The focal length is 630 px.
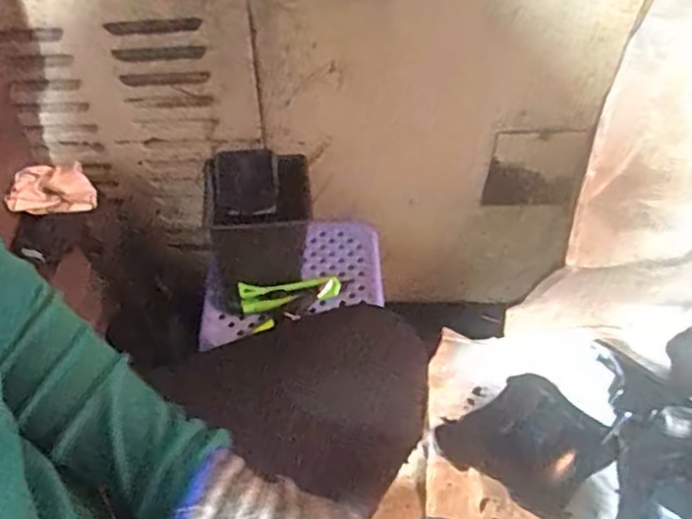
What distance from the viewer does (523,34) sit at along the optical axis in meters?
0.779

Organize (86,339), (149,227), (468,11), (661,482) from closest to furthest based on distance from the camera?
(86,339), (468,11), (661,482), (149,227)

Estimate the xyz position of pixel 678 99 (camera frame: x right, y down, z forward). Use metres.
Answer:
(0.449, -0.210, 0.963)

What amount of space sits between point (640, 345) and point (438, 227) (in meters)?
0.396

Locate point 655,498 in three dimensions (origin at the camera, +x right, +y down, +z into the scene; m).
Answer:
(0.397, 0.315, 0.835)

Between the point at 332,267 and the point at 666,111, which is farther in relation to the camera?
the point at 666,111

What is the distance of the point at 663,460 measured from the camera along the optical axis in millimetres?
860

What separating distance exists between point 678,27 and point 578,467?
24.42 inches

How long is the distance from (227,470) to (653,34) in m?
0.864

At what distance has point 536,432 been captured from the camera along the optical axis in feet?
3.076

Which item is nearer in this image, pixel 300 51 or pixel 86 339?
pixel 86 339

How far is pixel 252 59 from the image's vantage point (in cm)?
79.0

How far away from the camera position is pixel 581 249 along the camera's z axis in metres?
0.944

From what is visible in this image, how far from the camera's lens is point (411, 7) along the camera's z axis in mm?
746

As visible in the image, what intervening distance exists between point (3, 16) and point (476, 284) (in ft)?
2.492

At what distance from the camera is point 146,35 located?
0.751 meters

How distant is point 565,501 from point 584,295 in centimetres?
32.7

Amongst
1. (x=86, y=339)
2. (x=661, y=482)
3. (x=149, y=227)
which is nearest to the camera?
(x=86, y=339)

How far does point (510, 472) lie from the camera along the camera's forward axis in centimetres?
89.9

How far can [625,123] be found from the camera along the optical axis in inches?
37.13

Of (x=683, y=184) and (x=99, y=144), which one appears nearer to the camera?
(x=99, y=144)

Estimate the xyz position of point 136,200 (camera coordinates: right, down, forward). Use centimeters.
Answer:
(-31.1, -8.4, 91.5)

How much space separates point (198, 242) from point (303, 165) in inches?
9.48
